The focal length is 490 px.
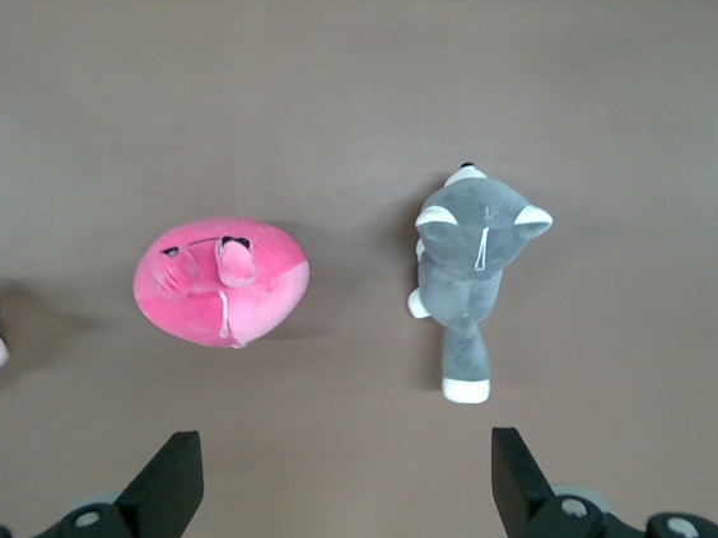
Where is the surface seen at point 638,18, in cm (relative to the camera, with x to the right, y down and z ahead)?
(36.9, -33.1, 62.2)

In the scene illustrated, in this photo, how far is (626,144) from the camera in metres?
0.639

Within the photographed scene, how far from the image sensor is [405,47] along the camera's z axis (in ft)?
2.034

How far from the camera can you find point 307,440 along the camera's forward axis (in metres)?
0.673

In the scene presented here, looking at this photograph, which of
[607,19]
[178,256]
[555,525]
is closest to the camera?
[555,525]

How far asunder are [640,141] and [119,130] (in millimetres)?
680

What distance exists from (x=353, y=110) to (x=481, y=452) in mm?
495

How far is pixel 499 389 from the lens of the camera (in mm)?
671

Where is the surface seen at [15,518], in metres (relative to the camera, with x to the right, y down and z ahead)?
(-0.453, 0.330, 0.675)

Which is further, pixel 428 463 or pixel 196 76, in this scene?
pixel 428 463

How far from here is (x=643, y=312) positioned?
0.664 metres

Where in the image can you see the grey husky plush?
[471,263]

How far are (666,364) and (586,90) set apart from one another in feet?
1.297

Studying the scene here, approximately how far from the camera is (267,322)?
553mm

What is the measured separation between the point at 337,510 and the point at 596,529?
65.7cm

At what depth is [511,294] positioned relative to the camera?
2.157ft

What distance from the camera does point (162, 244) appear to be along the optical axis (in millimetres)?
489

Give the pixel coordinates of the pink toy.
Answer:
(222, 281)

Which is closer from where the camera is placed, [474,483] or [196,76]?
[196,76]
